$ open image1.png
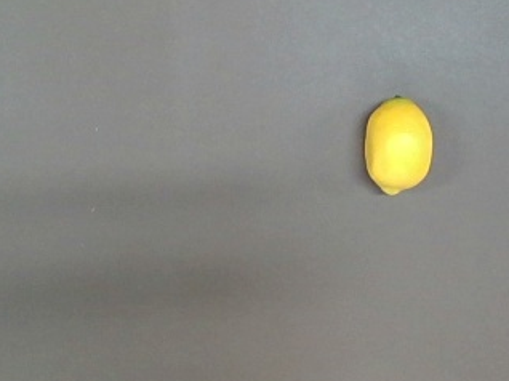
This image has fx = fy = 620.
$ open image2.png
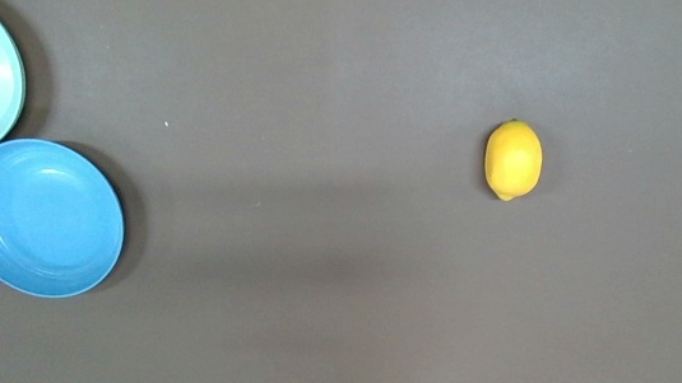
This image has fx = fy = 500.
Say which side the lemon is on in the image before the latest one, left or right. Right
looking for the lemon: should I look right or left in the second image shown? Right
